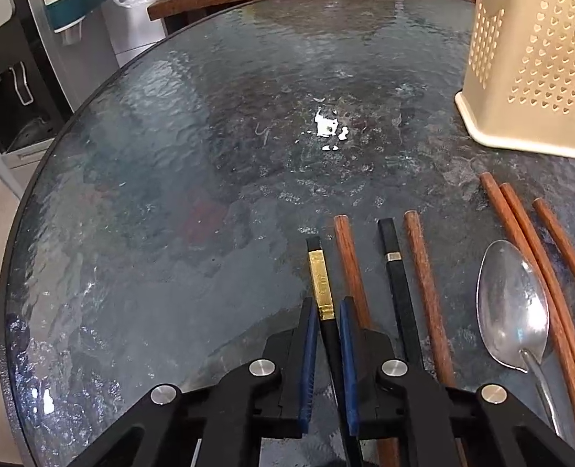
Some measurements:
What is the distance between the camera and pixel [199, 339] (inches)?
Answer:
5.2 inches
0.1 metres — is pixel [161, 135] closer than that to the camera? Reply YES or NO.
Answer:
NO
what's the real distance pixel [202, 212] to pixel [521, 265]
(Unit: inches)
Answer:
6.2 inches
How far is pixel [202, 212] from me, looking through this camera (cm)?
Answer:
17.2 centimetres
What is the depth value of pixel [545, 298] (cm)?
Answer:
10.1 centimetres
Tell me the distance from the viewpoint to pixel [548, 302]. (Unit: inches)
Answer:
4.3 inches
